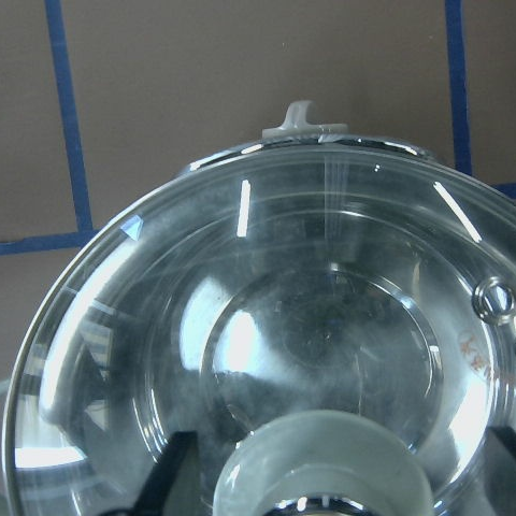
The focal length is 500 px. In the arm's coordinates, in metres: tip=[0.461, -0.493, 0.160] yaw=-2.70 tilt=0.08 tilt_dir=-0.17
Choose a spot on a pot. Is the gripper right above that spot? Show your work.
Pot: pixel (321, 280)
Going straight down, the gripper lands at: (339, 441)
Gap right in the image ≈ -0.008 m
Gap up in the image ≈ 0.041 m
Image right, in the arm's axes = (cos(yaw), sin(yaw)) = (cos(-2.70), sin(-2.70)) = (-0.904, -0.427)
Image up, in the arm's axes = (-sin(yaw), cos(yaw)) = (0.427, -0.904)
Move = gap right × image right + gap up × image up = -0.008 × (-0.904, -0.427) + 0.041 × (0.427, -0.904) = (0.025, -0.034) m
Goal = tip + move = (0.461, -0.493) + (0.025, -0.034) = (0.486, -0.527) m
Distance to move = √(0.025² + (-0.034)²) = 0.042 m
Lined up (within 0.02 m)? 0.042 ≥ 0.02, so no
